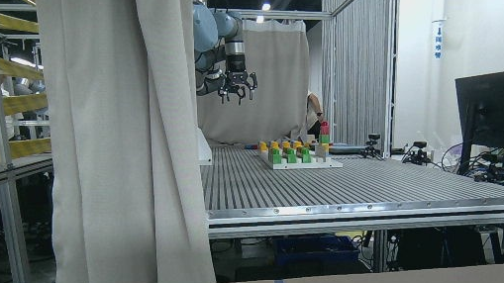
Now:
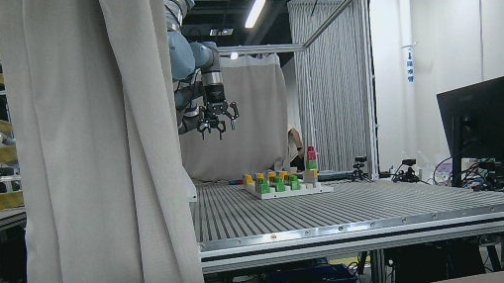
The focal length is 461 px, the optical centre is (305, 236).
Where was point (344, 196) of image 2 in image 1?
[351, 174]
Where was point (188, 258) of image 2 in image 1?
[196, 225]
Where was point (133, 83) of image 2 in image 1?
[157, 60]
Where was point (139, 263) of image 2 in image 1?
[152, 225]
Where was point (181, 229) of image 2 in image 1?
[192, 198]
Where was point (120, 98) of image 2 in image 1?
[145, 72]
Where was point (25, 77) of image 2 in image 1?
[60, 47]
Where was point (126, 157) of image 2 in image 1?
[147, 128]
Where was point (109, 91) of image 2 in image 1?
[135, 65]
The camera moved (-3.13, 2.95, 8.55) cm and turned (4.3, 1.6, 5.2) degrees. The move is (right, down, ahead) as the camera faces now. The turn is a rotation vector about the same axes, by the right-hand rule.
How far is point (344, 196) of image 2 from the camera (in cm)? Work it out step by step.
Match in image 1: (351, 174)
Lens distortion: small
With the camera's turn undone = (351, 174) rotated by (-4.3, -1.6, -5.2) degrees = (334, 206)
Parallax in x = 334 - 344 = -10 px
Pixels from centre = 334 - 305 = 29 px
Depth = (focal length * move right - pixels from centre * move ahead) / parallax = (461 * (-3.13) - 29 * 8.55) / (-10) = (-1442.93 - 247.95) / (-10) = -1690.88 / (-10) = 169.1 cm
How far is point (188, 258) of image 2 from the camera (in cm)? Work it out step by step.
Match in image 1: (196, 225)
Lens distortion: small
With the camera's turn undone = (196, 225) rotated by (-4.3, -1.6, -5.2) degrees = (183, 270)
Parallax in y = 270 - 258 = 12 px
Pixels from centre = 270 - 236 = 34 px
Depth = (focal length * move down - pixels from centre * move ahead) / parallax = (461 * 2.95 - 34 * 8.55) / 12 = (1359.95 - 290.7) / 12 = 1069.25 / 12 = 89.1 cm
